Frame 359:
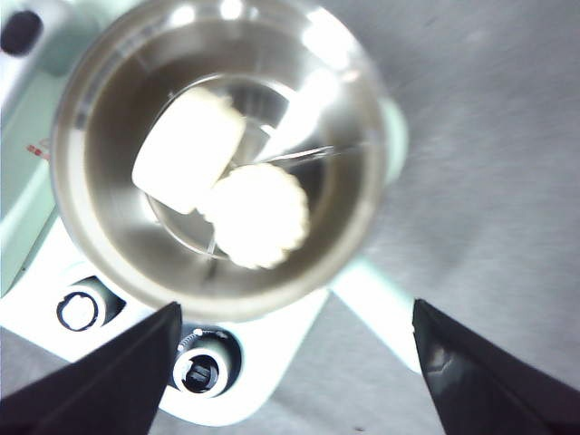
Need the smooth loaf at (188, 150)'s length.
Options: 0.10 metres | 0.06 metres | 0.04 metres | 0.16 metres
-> 0.06 metres
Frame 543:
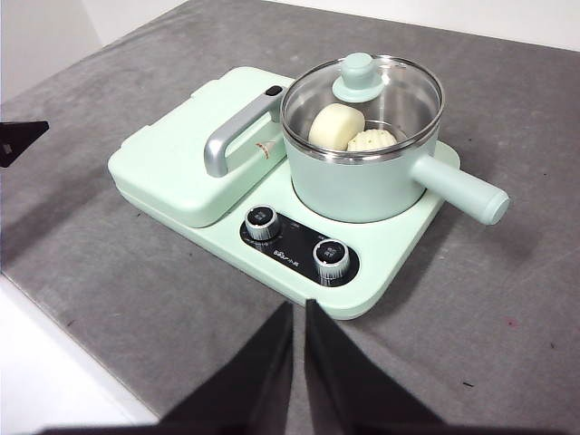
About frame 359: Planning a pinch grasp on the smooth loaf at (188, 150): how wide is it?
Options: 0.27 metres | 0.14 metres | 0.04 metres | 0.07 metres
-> 0.04 metres
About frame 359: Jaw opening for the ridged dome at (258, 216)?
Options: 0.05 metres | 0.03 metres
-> 0.05 metres
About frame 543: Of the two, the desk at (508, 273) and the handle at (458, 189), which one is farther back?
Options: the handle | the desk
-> the desk
